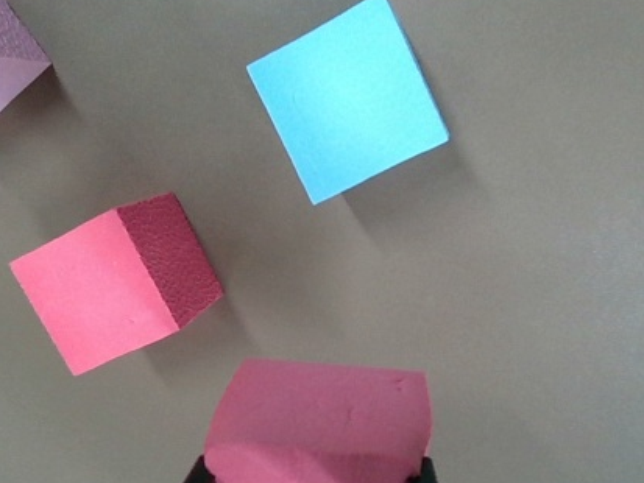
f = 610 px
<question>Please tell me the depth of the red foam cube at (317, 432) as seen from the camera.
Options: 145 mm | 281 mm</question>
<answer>145 mm</answer>
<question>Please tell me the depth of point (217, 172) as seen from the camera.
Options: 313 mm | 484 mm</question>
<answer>313 mm</answer>
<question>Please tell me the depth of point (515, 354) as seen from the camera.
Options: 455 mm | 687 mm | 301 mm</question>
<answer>301 mm</answer>
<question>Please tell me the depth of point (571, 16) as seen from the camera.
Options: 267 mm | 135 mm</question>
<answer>267 mm</answer>
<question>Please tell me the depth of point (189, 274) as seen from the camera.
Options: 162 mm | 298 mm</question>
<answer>298 mm</answer>
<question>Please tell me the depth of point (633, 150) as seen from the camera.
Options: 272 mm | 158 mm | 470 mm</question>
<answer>272 mm</answer>
